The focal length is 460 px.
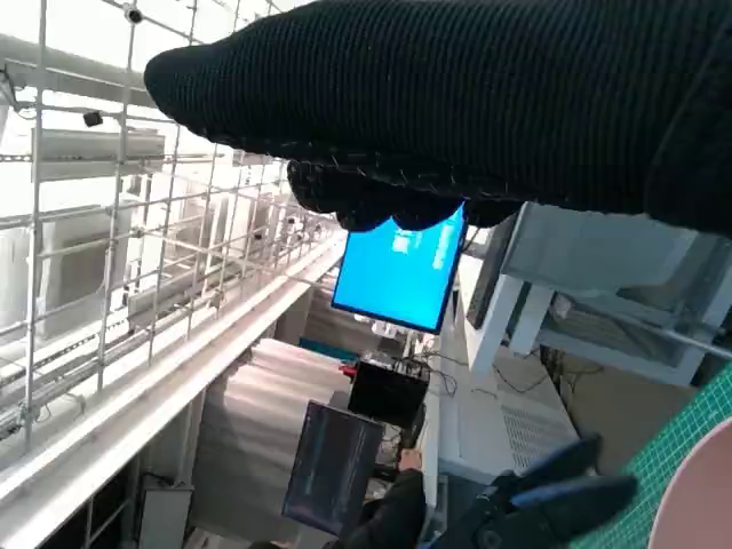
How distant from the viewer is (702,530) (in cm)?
23.9

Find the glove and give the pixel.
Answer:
[480,104]
